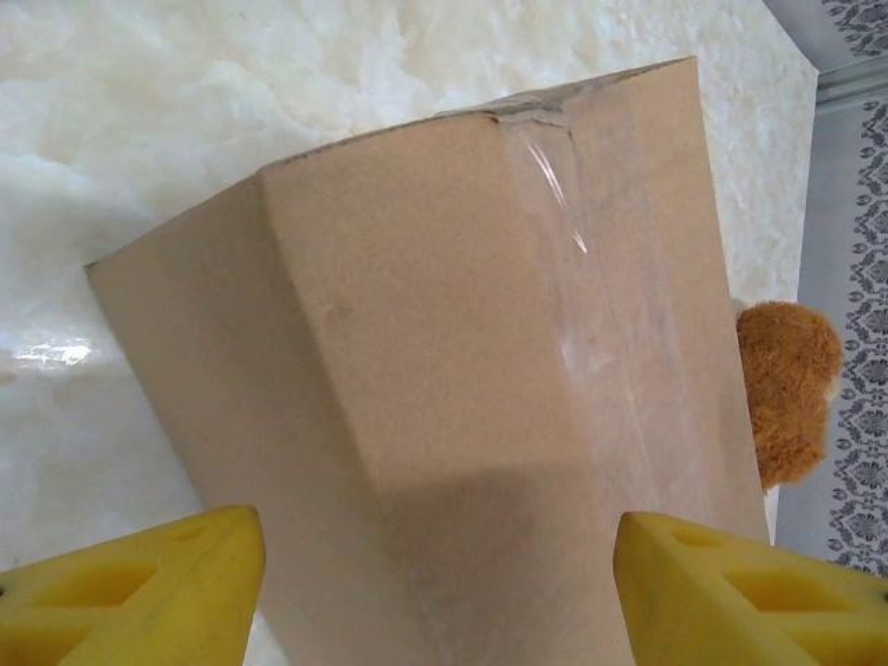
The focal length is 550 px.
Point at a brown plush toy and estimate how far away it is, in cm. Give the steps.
Location: (791, 346)
Edge pixels: (783, 302), (810, 471)
Span in the image = √((810 − 783)² + (471 − 302)²) = 171 px
Real span ≈ 15.3 cm
Depth = focal length × real span / span in the image = 550 × 15.3 / 171 = 49.2 cm
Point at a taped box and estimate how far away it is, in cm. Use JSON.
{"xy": [439, 343], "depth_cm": 9.1}
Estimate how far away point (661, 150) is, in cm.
13.4
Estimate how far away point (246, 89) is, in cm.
23.4
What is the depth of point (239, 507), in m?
0.09
